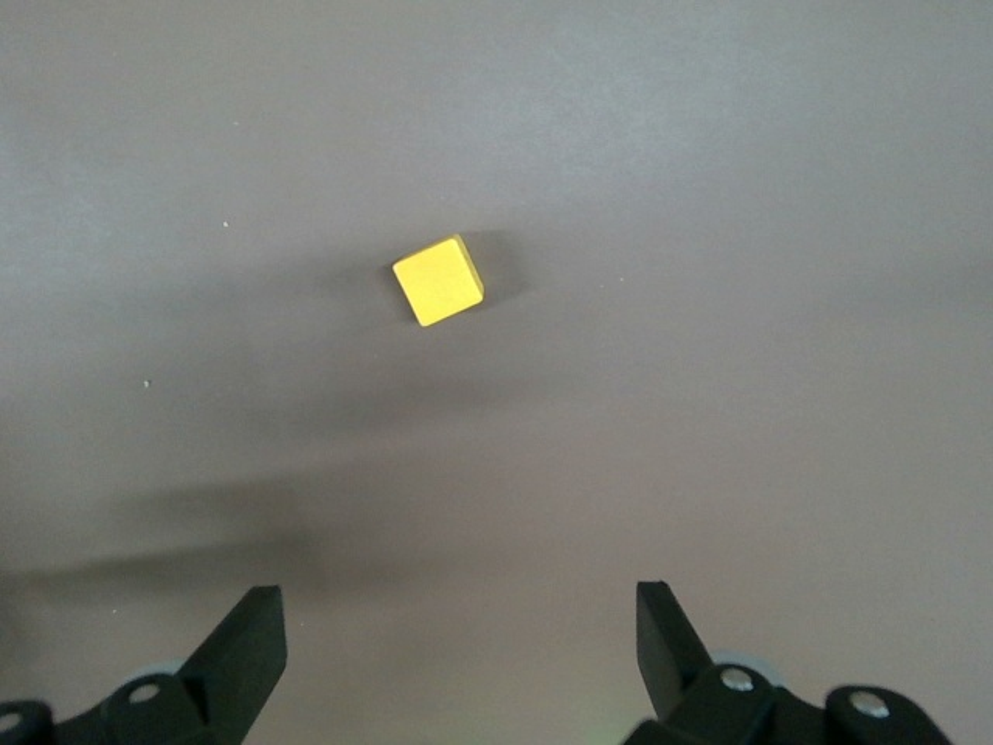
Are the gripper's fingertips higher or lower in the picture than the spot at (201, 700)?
higher
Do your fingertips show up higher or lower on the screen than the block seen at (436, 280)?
lower
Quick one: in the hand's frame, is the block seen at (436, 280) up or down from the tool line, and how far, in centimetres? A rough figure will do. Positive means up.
10
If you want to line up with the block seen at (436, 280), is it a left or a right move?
left
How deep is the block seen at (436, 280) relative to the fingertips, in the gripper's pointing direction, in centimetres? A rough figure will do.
28
